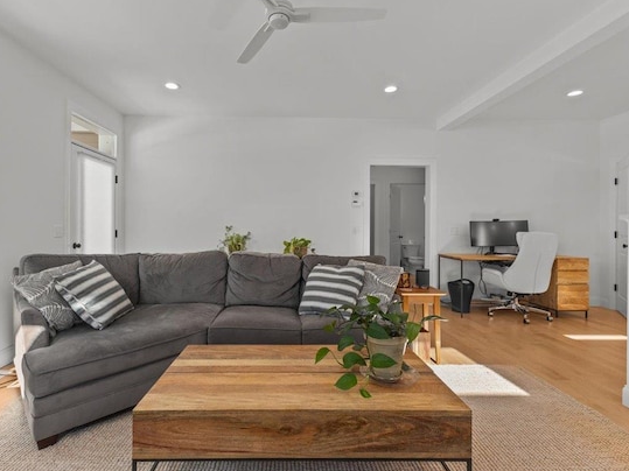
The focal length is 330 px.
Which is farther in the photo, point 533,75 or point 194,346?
point 533,75

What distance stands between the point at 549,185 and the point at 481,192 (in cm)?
97

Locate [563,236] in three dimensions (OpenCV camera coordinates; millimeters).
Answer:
(3539, 8, 5058)

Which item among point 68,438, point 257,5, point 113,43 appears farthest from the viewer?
point 113,43

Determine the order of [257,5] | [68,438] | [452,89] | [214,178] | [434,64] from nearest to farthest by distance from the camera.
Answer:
1. [68,438]
2. [257,5]
3. [434,64]
4. [452,89]
5. [214,178]

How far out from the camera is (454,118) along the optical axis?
437 cm

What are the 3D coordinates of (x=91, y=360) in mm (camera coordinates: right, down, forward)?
(-1157, 650, 1656)

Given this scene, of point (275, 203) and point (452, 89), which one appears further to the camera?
point (275, 203)

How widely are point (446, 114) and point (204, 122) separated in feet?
10.8

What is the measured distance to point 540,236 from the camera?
3985 millimetres

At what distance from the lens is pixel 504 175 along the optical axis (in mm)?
5006

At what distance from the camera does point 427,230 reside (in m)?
5.07

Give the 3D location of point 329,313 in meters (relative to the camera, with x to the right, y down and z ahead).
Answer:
(0.06, 0.34, 1.49)

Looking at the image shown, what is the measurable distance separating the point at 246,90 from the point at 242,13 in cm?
139

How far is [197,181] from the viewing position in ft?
15.0

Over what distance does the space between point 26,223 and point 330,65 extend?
304 cm

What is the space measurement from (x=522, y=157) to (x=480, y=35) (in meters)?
2.87

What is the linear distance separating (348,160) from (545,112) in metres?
2.64

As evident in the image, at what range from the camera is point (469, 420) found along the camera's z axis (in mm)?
1191

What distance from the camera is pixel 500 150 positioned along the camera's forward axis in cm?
499

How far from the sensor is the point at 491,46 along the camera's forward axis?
9.46ft

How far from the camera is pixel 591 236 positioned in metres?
5.07
